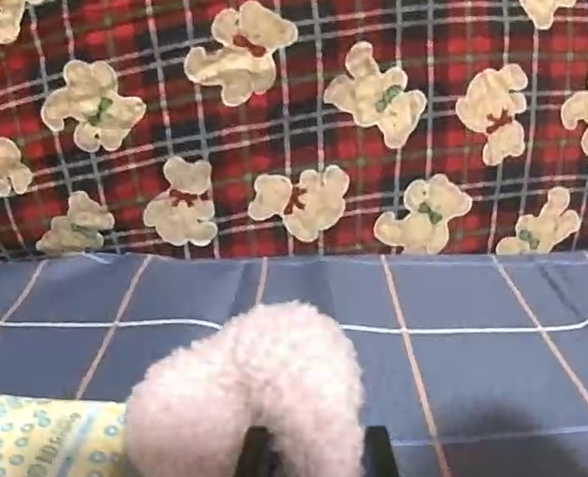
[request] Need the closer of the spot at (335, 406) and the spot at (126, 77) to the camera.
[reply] spot at (335, 406)
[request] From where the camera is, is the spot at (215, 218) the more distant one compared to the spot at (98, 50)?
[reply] Yep.
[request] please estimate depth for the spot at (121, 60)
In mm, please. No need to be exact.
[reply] 323
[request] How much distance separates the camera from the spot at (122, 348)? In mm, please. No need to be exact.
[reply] 281
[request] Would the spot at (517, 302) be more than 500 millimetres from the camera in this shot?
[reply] Nope.
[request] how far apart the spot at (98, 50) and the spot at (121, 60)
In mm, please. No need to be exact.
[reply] 18
